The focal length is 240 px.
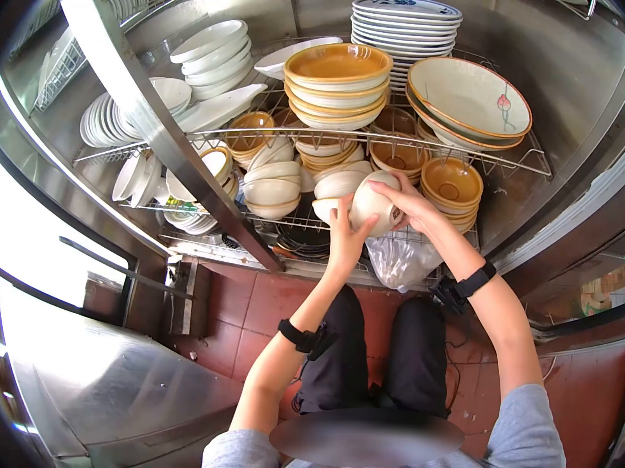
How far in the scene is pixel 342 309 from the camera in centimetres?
57.6

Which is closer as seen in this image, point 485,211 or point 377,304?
point 485,211

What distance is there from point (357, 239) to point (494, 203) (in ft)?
0.988

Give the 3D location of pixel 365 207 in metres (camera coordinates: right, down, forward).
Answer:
(0.086, -0.044, 0.386)

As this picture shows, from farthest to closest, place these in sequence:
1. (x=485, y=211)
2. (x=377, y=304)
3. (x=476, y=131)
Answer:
1. (x=377, y=304)
2. (x=485, y=211)
3. (x=476, y=131)

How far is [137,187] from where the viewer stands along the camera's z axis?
0.537 m

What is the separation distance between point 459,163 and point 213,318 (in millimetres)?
981

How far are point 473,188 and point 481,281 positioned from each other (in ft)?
0.755

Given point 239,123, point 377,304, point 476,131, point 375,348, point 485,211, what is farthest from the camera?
point 377,304

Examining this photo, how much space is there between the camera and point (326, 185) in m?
0.479

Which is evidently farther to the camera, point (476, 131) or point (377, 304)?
point (377, 304)

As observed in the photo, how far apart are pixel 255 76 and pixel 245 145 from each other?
0.624ft

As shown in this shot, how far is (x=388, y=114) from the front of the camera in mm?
545

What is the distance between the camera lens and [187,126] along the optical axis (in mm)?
366

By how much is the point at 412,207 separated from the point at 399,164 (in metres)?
0.204

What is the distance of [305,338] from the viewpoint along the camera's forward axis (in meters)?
0.327

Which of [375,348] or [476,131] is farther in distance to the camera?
[375,348]

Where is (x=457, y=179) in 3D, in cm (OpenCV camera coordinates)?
(28.6, -10.9, 40.6)

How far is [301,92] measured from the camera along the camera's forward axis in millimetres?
239

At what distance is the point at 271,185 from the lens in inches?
18.99

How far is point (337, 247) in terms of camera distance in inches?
14.54

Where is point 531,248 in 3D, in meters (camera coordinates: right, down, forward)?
(0.306, 0.020, 0.232)

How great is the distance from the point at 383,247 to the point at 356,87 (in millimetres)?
462
